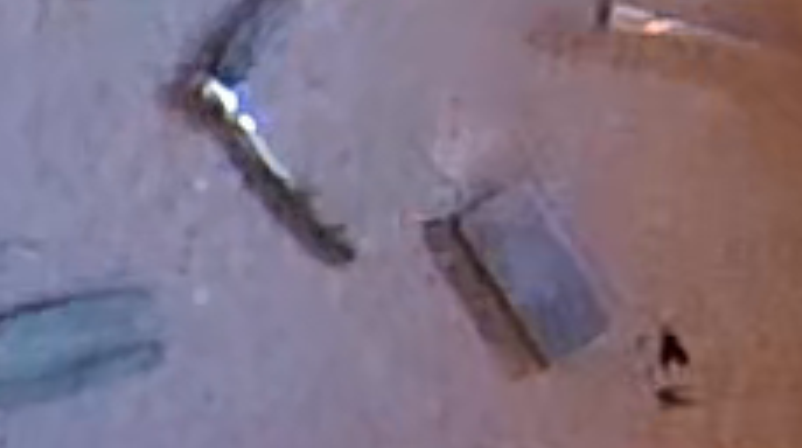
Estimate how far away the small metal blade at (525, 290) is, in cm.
128.2
